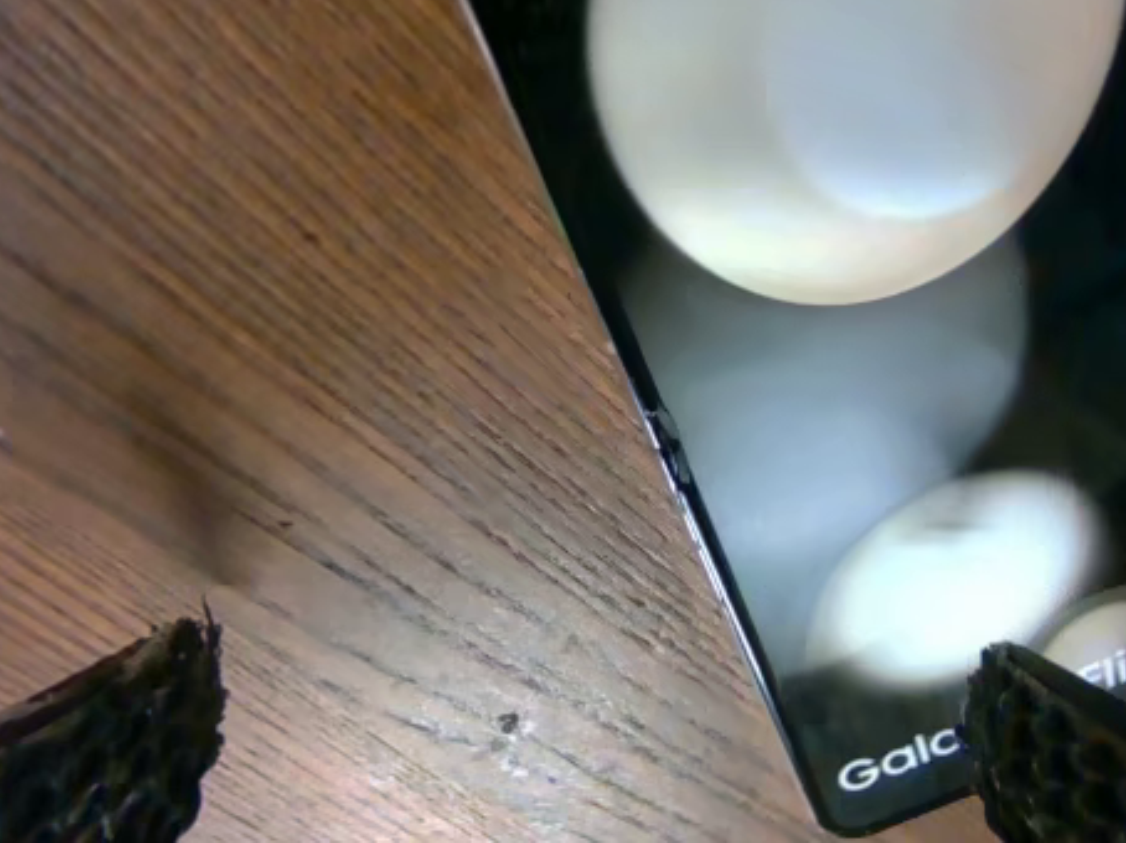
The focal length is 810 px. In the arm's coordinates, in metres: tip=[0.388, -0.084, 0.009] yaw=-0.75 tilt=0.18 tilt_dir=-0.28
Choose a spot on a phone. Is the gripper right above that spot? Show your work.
Phone: pixel (864, 140)
Going straight down, the gripper lands at: (579, 584)
Gap right in the image ≈ 0.031 m
Gap up in the image ≈ 0.060 m
Image right, in the arm's axes = (cos(yaw), sin(yaw)) = (cos(-0.75), sin(-0.75)) = (0.732, -0.682)
Image up, in the arm's axes = (-sin(yaw), cos(yaw)) = (0.682, 0.732)
Move = gap right * image right + gap up * image up = 0.031 * (0.732, -0.682) + 0.060 * (0.682, 0.732) = (0.064, 0.023) m
Goal = tip + move = (0.388, -0.084) + (0.064, 0.023) = (0.452, -0.061) m
Distance to move = sqrt(0.064^2 + 0.023^2) = 0.068 m
Lined up (within 0.02 m)? 0.068 >= 0.02, so no
